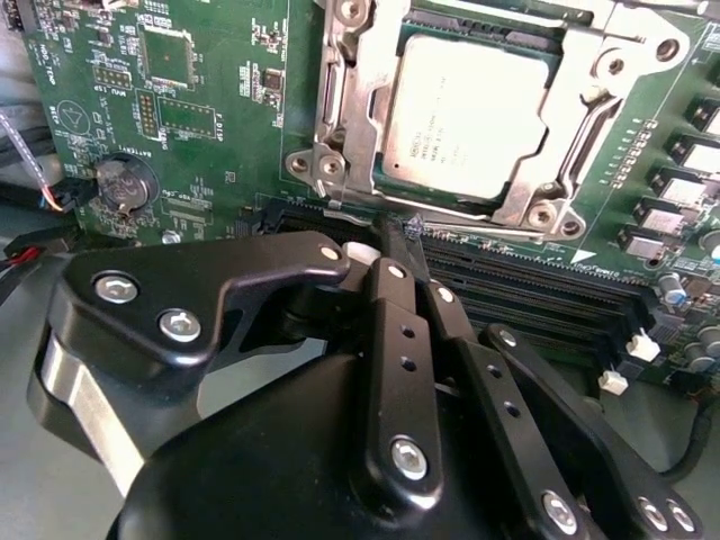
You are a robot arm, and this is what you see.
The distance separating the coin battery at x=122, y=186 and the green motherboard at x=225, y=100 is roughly two inches.
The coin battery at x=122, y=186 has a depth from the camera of seven inches.
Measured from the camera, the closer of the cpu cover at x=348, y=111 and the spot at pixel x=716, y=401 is the cpu cover at x=348, y=111.
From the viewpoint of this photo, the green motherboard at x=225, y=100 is six inches away.
